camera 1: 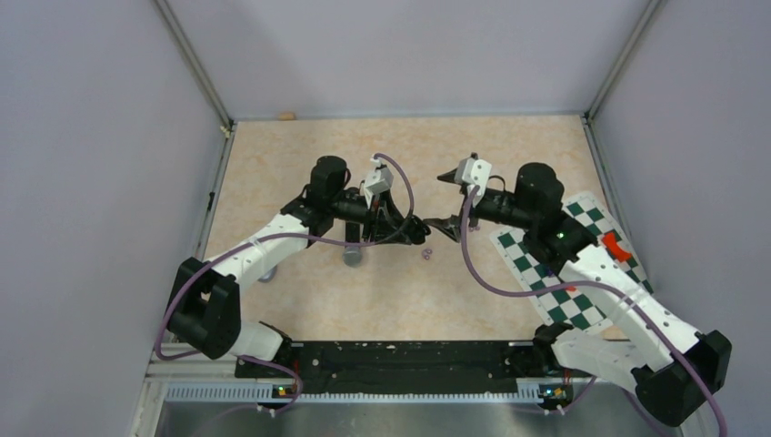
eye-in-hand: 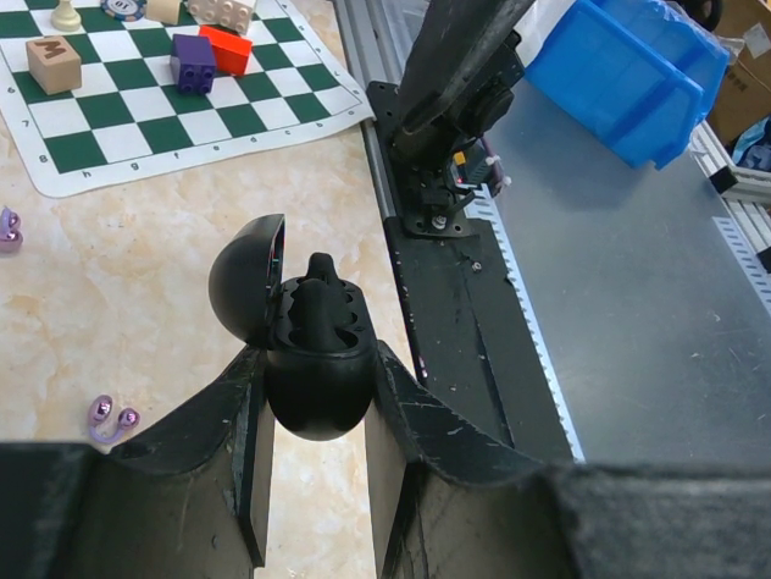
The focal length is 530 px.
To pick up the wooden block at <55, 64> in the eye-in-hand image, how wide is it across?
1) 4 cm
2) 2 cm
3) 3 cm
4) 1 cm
1)
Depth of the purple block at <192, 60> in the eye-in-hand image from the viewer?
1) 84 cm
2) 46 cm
2)
